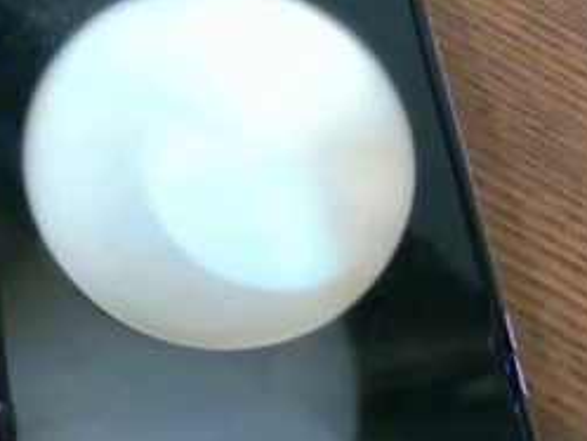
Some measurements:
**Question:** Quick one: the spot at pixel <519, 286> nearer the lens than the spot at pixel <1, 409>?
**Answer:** No

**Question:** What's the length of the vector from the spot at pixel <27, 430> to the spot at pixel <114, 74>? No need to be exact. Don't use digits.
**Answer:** Two inches

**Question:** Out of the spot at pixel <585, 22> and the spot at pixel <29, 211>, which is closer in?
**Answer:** The spot at pixel <29, 211>

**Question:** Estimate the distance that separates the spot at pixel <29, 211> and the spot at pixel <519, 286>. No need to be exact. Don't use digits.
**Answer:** Three inches

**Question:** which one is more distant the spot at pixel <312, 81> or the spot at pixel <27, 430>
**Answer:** The spot at pixel <312, 81>

